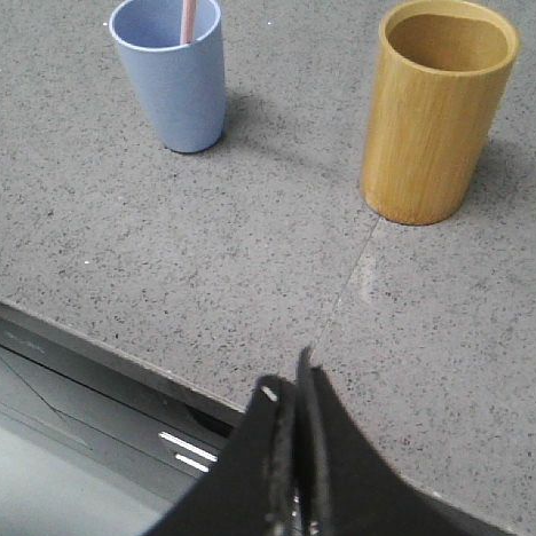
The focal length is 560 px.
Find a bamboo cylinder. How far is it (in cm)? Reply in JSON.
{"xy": [448, 52], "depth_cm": 37.9}
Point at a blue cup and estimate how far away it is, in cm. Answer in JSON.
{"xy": [178, 80], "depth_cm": 39.9}
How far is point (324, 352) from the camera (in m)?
0.36
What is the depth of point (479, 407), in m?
0.34
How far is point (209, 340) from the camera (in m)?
0.37
